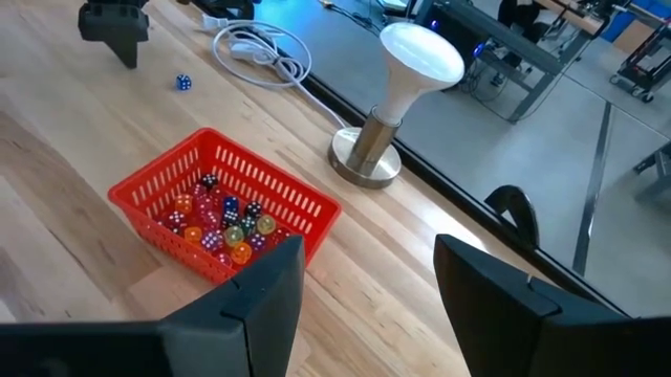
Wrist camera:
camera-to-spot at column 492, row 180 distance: 2.09 m
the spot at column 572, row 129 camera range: 3.10 m
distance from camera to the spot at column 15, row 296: 0.23 m
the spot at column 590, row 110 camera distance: 3.60 m
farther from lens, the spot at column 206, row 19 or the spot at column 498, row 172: the spot at column 498, row 172
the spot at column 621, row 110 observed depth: 3.93 m
